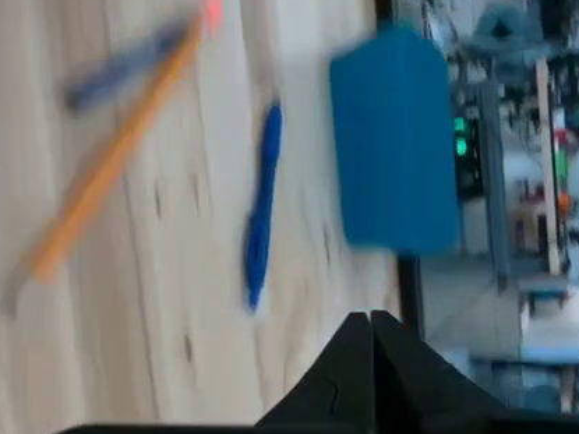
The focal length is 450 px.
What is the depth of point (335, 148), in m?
0.378
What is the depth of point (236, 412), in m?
0.269
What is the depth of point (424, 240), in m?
0.450
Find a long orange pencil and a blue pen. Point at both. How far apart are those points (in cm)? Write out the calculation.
Long orange pencil: pixel (81, 208), depth ≈ 18.7 cm
Blue pen: pixel (271, 145), depth ≈ 29.0 cm
Gap across the image ≈ 8.5 cm
Depth gap = 29.0 − 18.7 = 10.3 cm
Distance = √(gap across the image² + depth gap²) = √(8.5² + 10.3²) = 13.4 cm
